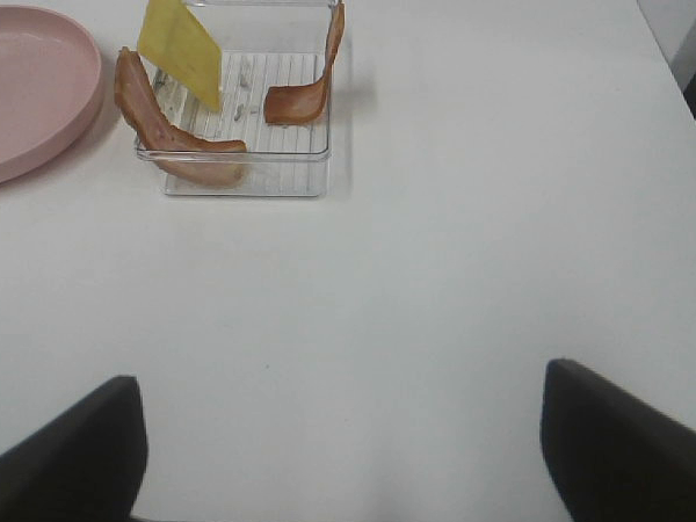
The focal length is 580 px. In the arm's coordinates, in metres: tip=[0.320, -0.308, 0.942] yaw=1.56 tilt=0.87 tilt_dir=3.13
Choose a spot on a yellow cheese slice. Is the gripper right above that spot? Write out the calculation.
Yellow cheese slice: at (176, 43)
Going straight down, the gripper lands at: (323, 511)
Gap right in the image ≈ -0.115 m
Gap up in the image ≈ 0.335 m
Image right, in the arm's axes = (cos(yaw), sin(yaw)) = (cos(1.56), sin(1.56)) = (0.011, 1.000)
Image up, in the arm's axes = (-sin(yaw), cos(yaw)) = (-1.000, 0.011)
Move = gap right · image right + gap up · image up = -0.115 · (0.011, 1.000) + 0.335 · (-1.000, 0.011) = (-0.336, -0.111) m
Target = tip + move = (0.320, -0.308) + (-0.336, -0.111) = (-0.016, -0.419) m
Length of the move = √((-0.336)² + (-0.111)²) = 0.354 m
Lined up (within 0.02 m)? 0.354 ≥ 0.02, so no
